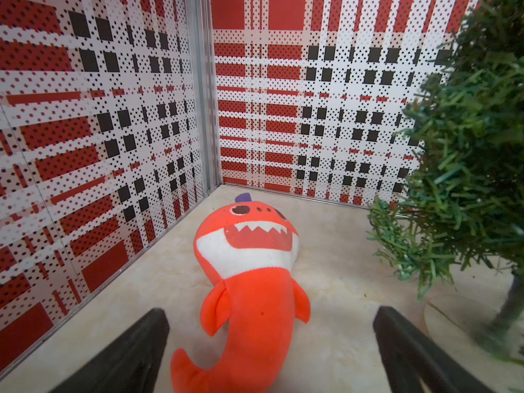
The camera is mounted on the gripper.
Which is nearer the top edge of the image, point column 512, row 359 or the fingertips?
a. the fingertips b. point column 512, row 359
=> a
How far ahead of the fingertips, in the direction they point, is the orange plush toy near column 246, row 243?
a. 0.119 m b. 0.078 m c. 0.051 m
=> a
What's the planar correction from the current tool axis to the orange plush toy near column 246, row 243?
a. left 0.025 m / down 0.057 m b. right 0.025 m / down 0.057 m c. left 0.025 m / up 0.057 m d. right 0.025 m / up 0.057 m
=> a
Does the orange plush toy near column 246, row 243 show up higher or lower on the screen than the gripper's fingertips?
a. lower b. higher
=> b
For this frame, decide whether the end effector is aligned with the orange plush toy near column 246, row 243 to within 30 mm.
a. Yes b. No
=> b
